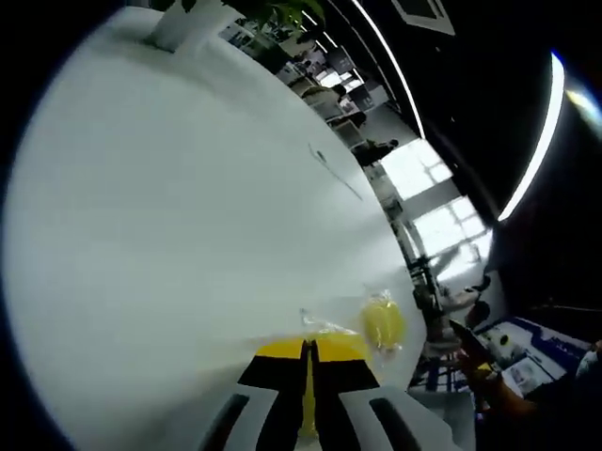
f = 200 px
Q1. Checking: how far is the spot at pixel <281, 118> from my camera right now, in cm? Use a full sentence.
A1. The distance from the camera to the spot at pixel <281, 118> comes out to 38.1 centimeters.

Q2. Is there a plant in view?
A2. Yes, there are green leaves at the top of the photo.

Q3. Give the depth of the point @ <383, 322> relative to the camera. Give it in cm. Use a full sentence.
A3. The camera sees the point @ <383, 322> at a depth of 26.2 centimeters.

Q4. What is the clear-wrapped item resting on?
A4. The clear-wrapped item is on the white table.

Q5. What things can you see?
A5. White table, gripper, yellow item in clear wrapping, plant in white pot, windows, ceiling lights, people

